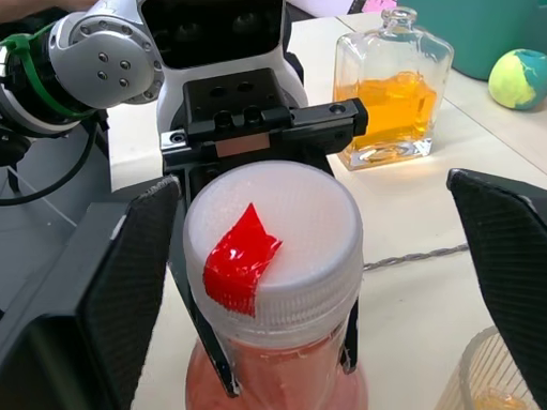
Input: Say the depth of the white cap @ (273, 237).
Options: 8.1 centimeters | 3.8 centimeters
Output: 8.1 centimeters
Input: Determine whether the white cap @ (273, 237) is wider than 5 centimeters.
Options: Yes | No
Output: No
